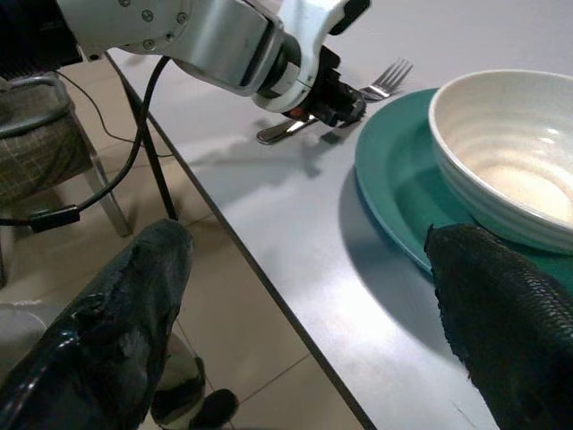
Q1. Which one's further back, the spot at pixel 538,190 or the spot at pixel 484,363?
A1. The spot at pixel 538,190 is farther.

Q2. The spot at pixel 395,276 and the spot at pixel 252,209: which one is nearer to the camera?
A2. Looks like the spot at pixel 395,276.

Q3. Any idea how far the spot at pixel 395,276 is from the spot at pixel 484,363?
A3. Just about 14.6 centimeters.

Q4. How far from the camera would you say the spot at pixel 369,235 is?
A4. Roughly 23.7 centimeters.

Q5. please estimate depth for the spot at pixel 389,349
A5. 18.8 centimeters.

Q6. Check: the spot at pixel 326,77 nearer than 50 centimeters to camera? True or false?
A6. True

Q7. How much is the distance from the spot at pixel 252,209 to the spot at pixel 538,190?
A7. approx 19.5 centimeters

